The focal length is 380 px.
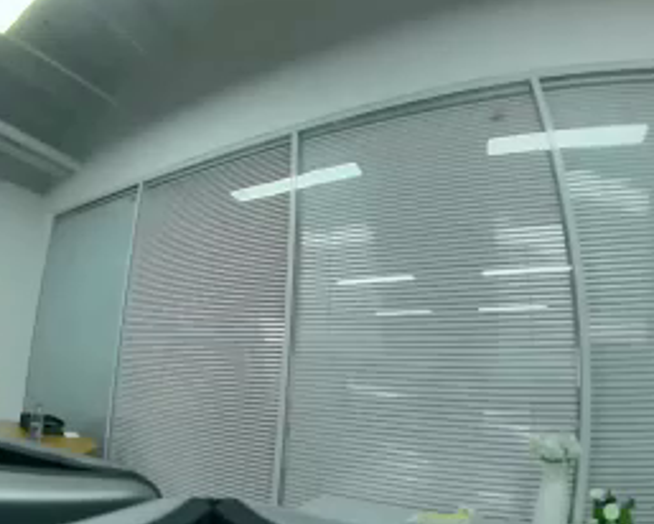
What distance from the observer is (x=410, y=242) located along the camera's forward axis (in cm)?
162.8

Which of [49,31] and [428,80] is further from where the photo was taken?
[49,31]

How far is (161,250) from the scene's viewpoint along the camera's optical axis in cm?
210.8

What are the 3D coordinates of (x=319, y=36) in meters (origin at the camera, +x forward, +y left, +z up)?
(2.133, -0.008, 1.300)

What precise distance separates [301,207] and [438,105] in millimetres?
789

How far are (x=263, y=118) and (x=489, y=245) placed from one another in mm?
1345

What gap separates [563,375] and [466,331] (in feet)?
1.222

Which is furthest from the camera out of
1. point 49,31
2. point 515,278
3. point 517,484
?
point 49,31

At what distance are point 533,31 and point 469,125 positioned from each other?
0.608 meters

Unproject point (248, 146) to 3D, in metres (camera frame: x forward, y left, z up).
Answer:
(2.071, 0.412, 0.645)

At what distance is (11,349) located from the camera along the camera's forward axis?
87.15 inches

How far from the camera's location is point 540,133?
1573 mm

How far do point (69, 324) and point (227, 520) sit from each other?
109.32 inches

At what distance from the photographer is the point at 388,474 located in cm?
135.8

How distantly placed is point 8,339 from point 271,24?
2.958 metres

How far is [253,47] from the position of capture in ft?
7.599

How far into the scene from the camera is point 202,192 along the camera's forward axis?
2.132 m

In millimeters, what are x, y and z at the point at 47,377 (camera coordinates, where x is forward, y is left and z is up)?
(2175, 1966, -817)

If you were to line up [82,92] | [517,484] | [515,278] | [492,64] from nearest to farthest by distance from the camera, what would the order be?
[517,484]
[515,278]
[492,64]
[82,92]

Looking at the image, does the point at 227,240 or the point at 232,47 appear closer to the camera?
the point at 227,240

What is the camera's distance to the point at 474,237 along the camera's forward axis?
1.546 metres

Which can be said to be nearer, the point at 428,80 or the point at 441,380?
the point at 441,380

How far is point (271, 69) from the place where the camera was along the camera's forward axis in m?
2.193
